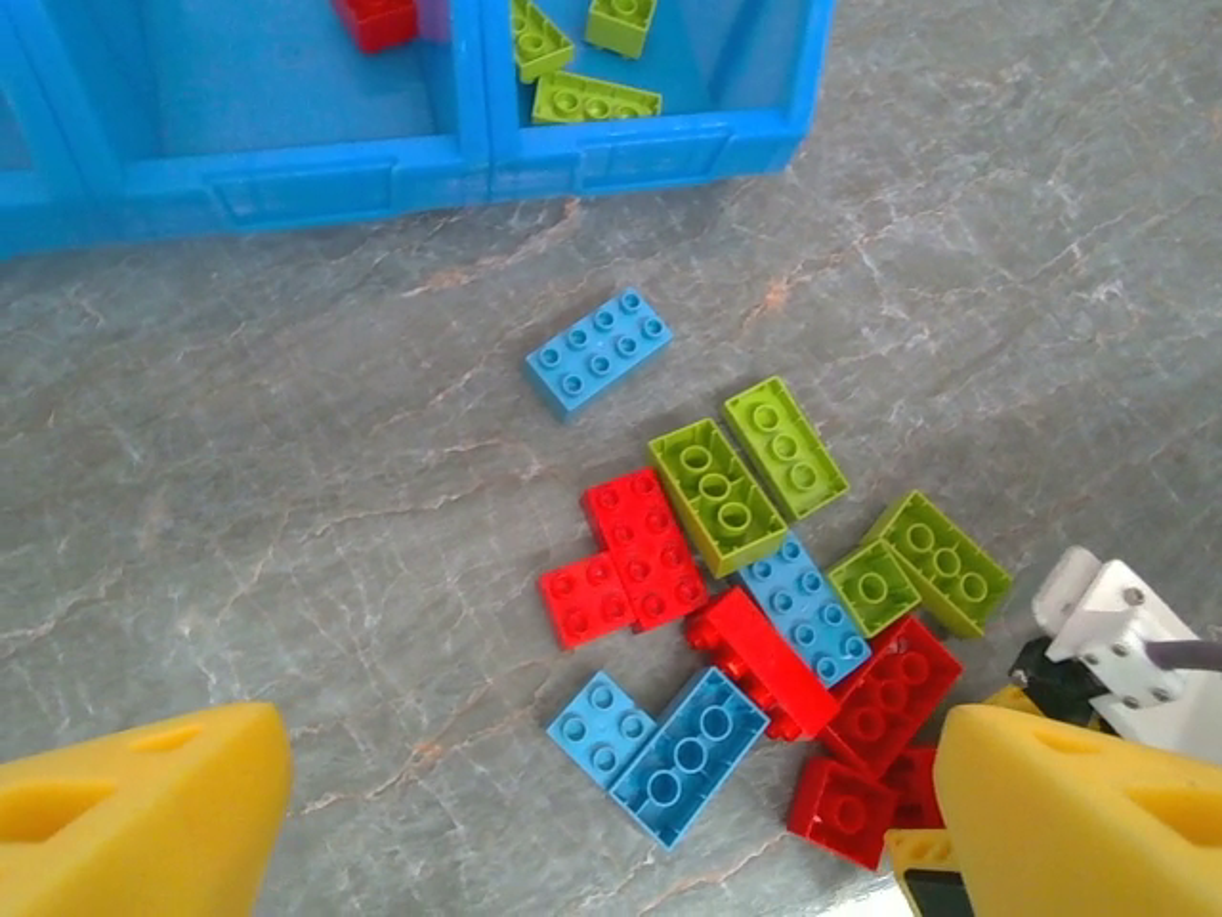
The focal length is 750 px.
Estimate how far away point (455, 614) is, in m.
0.312
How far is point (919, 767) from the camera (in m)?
0.304
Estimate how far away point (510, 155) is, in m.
0.319
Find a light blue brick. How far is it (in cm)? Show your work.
Position in the image: (711, 726)
Opposite edges: (638, 820), (738, 689)
Apparent span = sqrt((738 - 638)**2 + (820 - 689)**2) = 165 px
Actual span ~ 6.3 cm
Distance = focal length * actual span / apparent span = 750 * 6.3 / 165 = 28.6 cm
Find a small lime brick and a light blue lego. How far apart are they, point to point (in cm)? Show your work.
Small lime brick: at (871, 581), depth ~ 33.0 cm
Light blue lego: at (613, 342), depth ~ 34.2 cm
Gap across the image ~ 15.6 cm
Depth gap = 34.2 - 33.0 = 1.2 cm
Straight-line distance = sqrt(gap across the image**2 + depth gap**2) = sqrt(15.6**2 + 1.2**2) = 15.6 cm
